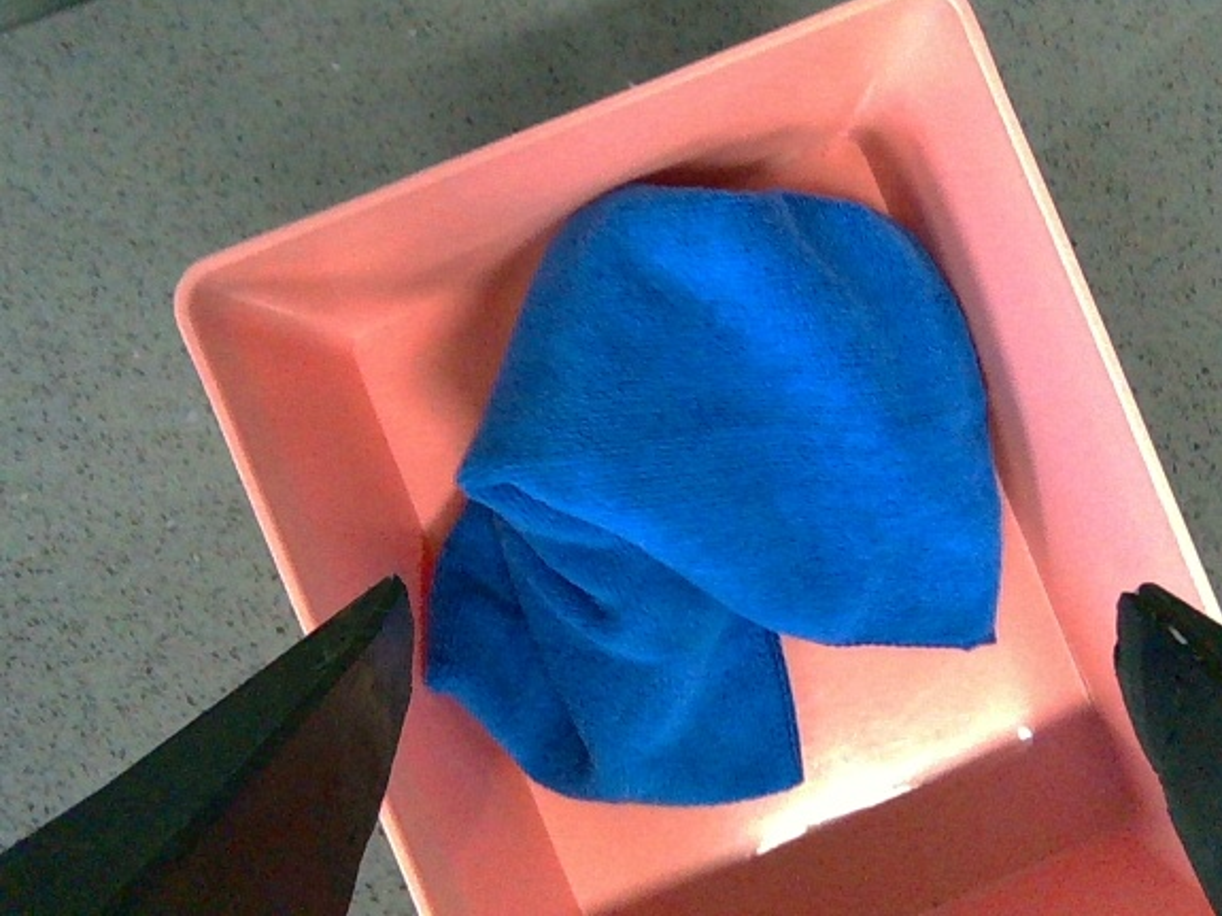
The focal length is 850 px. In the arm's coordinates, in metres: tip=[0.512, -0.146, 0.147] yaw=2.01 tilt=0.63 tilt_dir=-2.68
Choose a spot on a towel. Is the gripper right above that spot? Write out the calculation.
Towel: pixel (734, 502)
Going straight down, the gripper lands at: (709, 540)
Gap right in the image ≈ 0.008 m
Gap up in the image ≈ 0.013 m
Image right, in the arm's axes = (cos(yaw), sin(yaw)) = (cos(2.01), sin(2.01)) = (-0.425, 0.905)
Image up, in the arm's axes = (-sin(yaw), cos(yaw)) = (-0.905, -0.425)
Move = gap right × image right + gap up × image up = 0.008 × (-0.425, 0.905) + 0.013 × (-0.905, -0.425) = (-0.015, 0.002) m
Goal = tip + move = (0.512, -0.146) + (-0.015, 0.002) = (0.497, -0.144) m
Length of the move = √((-0.015)² + 0.002²) = 0.015 m
Lined up (within 0.02 m)? 0.015 < 0.02, so yes
